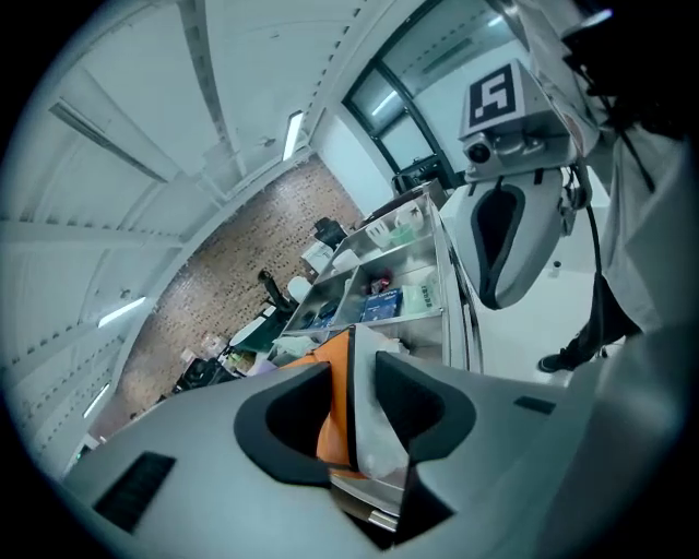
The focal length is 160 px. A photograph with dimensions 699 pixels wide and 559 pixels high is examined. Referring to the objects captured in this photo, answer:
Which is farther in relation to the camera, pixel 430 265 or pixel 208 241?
pixel 208 241

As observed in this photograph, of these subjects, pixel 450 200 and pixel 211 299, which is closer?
pixel 450 200

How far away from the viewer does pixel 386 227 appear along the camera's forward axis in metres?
0.61

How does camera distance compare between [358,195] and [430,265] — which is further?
[358,195]

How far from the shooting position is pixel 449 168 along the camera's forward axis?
2.01m

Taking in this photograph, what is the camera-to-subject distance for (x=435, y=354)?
0.23 metres

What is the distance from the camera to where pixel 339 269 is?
559 millimetres

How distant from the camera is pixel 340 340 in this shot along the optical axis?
3.98 inches

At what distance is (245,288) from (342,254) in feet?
10.88

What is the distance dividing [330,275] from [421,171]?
2.88 metres

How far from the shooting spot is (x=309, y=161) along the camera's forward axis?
330.7cm

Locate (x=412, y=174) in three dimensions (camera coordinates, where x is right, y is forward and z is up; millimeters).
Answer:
(1075, 2534, 1835)

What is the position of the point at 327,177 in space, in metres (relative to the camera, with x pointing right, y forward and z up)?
(-0.580, 3.561, 2.404)

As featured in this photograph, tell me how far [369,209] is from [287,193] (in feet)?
6.22

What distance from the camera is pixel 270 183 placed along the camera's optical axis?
9.848 feet

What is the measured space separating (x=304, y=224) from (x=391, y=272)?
3.47 m

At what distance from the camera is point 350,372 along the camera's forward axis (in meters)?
0.09

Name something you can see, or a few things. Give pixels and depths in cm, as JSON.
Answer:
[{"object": "box", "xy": [336, 399], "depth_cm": 8.6}]
